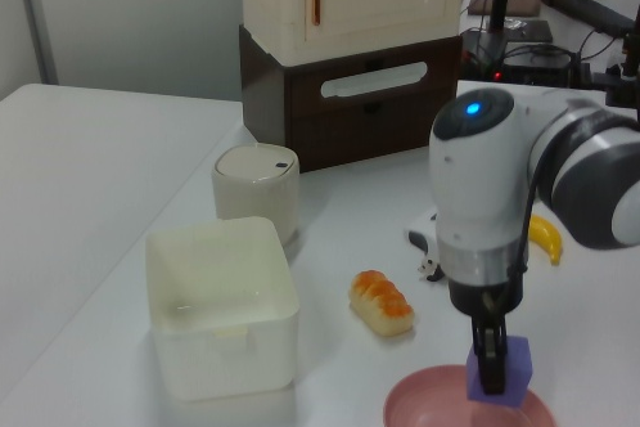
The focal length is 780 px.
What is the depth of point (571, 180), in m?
0.67
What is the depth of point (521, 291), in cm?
81.0
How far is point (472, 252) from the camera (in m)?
0.75
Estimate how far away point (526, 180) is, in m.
0.72
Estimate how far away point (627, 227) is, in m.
0.65
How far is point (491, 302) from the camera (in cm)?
79.7
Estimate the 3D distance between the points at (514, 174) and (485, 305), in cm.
15.6
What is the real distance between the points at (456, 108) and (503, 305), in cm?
21.8
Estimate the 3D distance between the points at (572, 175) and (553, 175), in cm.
2.5
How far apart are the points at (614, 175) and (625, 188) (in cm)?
1.3
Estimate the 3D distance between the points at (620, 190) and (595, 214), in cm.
2.6
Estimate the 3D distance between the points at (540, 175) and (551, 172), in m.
0.02
